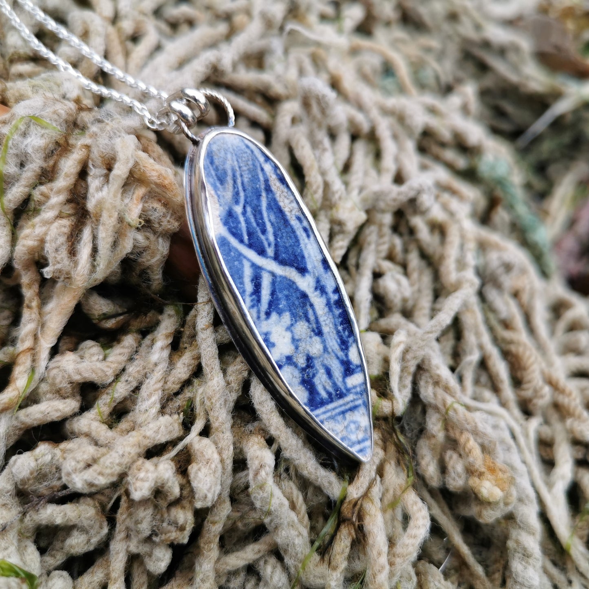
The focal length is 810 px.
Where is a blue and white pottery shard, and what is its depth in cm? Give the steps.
Location: (280, 290)
Endpoints: (209, 132), (360, 460)
Size in the image = sqrt((360 - 209)^2 + (460 - 132)^2) = 361 px
Actual size: about 4.1 cm
Distance from the camera = focal length * actual size / size in the image = 810 * 4.1 / 361 = 9.2 cm
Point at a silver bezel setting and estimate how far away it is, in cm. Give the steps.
Location: (236, 304)
Endpoints: (191, 148), (337, 455)
Size in the image = sqrt((337 - 191)^2 + (455 - 148)^2) = 340 px
Actual size: about 3.8 cm
Distance from the camera = focal length * actual size / size in the image = 810 * 3.8 / 340 = 9.1 cm
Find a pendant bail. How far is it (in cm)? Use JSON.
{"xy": [192, 109], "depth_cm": 10.1}
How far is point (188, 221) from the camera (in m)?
0.091
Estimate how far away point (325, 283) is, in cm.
9.5
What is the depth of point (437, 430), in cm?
9.2
